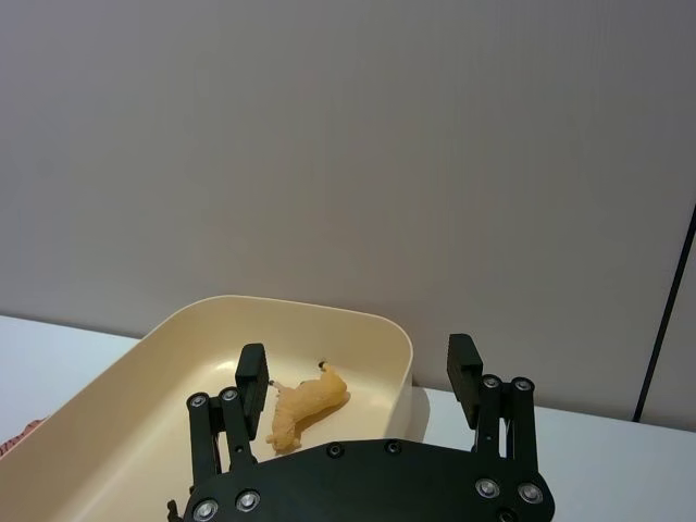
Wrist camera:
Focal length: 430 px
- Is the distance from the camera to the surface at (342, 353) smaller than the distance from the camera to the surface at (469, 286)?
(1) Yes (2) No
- 2
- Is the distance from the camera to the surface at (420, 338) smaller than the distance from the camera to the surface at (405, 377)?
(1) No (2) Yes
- 1
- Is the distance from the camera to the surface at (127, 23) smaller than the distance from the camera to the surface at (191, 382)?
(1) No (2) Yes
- 2
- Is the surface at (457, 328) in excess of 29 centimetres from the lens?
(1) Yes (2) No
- 1
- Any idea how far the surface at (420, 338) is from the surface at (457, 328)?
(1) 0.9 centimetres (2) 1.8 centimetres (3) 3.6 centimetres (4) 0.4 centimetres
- 3
